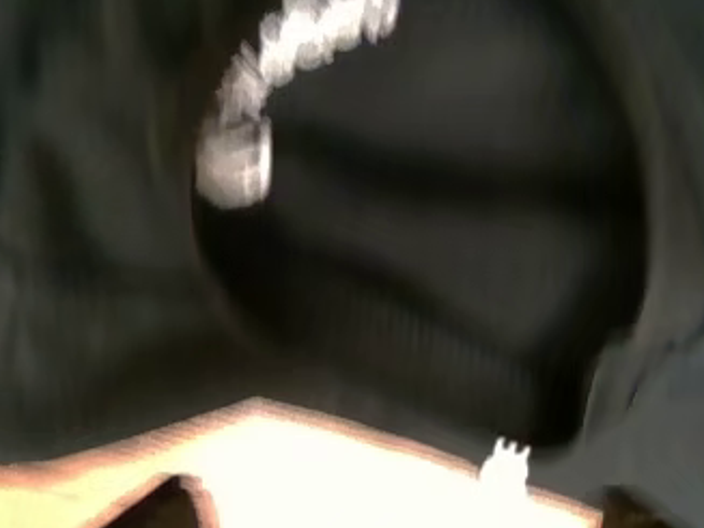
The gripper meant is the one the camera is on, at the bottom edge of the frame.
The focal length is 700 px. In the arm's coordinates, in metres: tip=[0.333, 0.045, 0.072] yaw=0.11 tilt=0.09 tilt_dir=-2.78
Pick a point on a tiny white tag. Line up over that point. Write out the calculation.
Tiny white tag: pixel (509, 457)
Going straight down, the gripper lands at: (423, 261)
Gap right in the image ~ 0.024 m
Gap up in the image ~ -0.054 m
Image right, in the arm's axes = (cos(yaw), sin(yaw)) = (cos(0.11), sin(0.11)) = (0.994, 0.110)
Image up, in the arm's axes = (-sin(yaw), cos(yaw)) = (-0.110, 0.994)
Move = gap right * image right + gap up * image up = 0.024 * (0.994, 0.110) + (-0.054) * (-0.110, 0.994) = (0.030, -0.051) m
Goal = tip + move = (0.333, 0.045) + (0.030, -0.051) = (0.363, -0.006) m
Distance to move = sqrt(0.030**2 + (-0.051)**2) = 0.059 m
Lined up already (within 0.02 m)? 0.059 >= 0.02, so no
